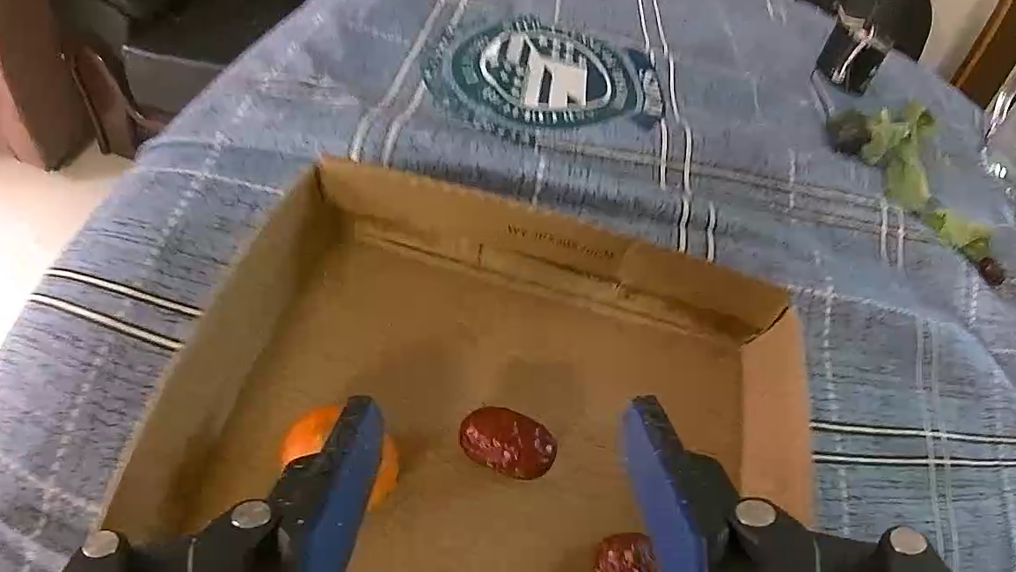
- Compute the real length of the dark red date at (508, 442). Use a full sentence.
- Along its longest axis, the dark red date at (508, 442) measures 32mm.
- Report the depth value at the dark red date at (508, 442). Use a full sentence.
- From where the picture was taken, the dark red date at (508, 442) is about 165mm away.
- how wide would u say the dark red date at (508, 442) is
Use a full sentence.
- A grasp on the dark red date at (508, 442) requires a jaw opening of about 20mm.
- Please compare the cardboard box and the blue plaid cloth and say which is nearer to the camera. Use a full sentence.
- Comparing the cardboard box with the blue plaid cloth, the nearer to the camera is the cardboard box.
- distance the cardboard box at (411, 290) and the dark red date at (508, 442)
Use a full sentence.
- A string stretched from the cardboard box at (411, 290) to the dark red date at (508, 442) would measure 75mm.
